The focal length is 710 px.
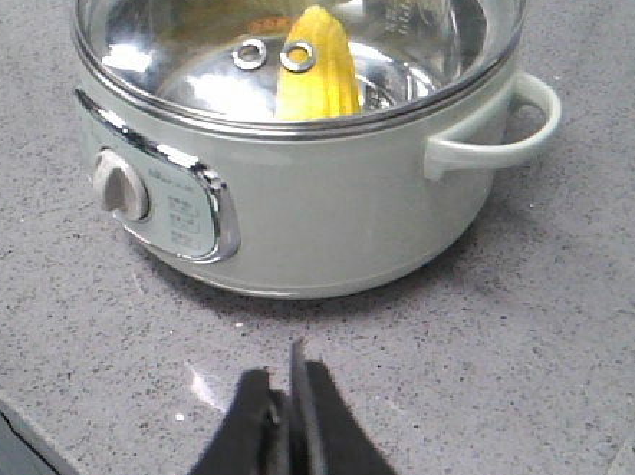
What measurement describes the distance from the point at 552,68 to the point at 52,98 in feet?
1.277

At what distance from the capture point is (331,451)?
86 mm

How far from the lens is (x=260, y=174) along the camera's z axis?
313mm

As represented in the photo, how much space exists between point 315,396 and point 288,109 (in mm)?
287

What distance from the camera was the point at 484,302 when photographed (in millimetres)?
412

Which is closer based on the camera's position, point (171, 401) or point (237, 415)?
point (237, 415)

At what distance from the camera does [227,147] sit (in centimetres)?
30.6

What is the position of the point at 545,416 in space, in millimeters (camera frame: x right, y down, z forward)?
(113, 90, 365)

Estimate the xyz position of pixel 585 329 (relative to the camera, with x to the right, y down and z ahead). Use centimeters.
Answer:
(14.6, 5.0, 40.1)

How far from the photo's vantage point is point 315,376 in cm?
10.9

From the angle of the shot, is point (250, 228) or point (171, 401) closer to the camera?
point (250, 228)

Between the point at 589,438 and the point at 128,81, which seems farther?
the point at 589,438

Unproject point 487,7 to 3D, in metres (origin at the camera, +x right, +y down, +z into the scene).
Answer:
(0.088, -0.120, 0.375)

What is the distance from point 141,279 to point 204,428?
107 millimetres

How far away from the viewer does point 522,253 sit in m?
0.438

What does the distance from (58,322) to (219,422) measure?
115mm

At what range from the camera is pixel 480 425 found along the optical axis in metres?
0.361

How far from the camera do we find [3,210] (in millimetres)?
456

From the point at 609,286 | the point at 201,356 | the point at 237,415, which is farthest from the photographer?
the point at 609,286

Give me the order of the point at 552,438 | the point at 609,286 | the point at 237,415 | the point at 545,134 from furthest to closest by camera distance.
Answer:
the point at 609,286 → the point at 552,438 → the point at 545,134 → the point at 237,415

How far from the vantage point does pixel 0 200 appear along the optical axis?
46.2 centimetres

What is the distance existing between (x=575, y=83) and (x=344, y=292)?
0.946ft

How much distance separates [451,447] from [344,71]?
0.687 ft
